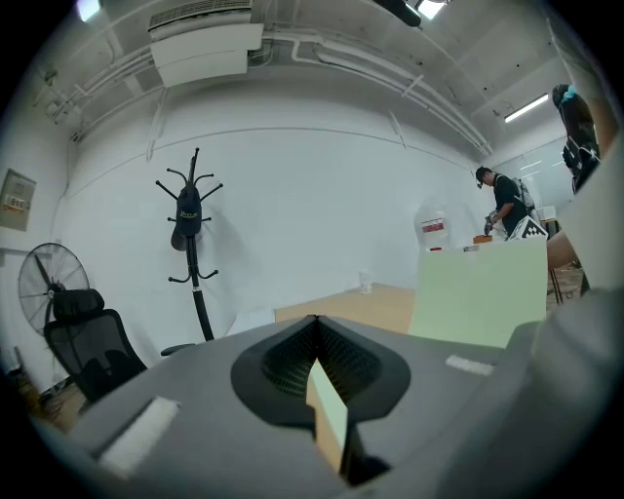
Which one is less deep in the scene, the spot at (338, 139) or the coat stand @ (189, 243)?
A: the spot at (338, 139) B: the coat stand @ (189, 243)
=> B
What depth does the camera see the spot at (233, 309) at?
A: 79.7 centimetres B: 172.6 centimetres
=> A
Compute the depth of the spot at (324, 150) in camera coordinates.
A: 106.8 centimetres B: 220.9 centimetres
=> A
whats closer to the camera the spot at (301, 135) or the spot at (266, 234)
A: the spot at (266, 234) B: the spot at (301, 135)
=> A
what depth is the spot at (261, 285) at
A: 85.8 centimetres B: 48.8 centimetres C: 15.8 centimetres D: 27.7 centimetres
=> A
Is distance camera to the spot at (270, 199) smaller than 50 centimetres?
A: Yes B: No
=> B
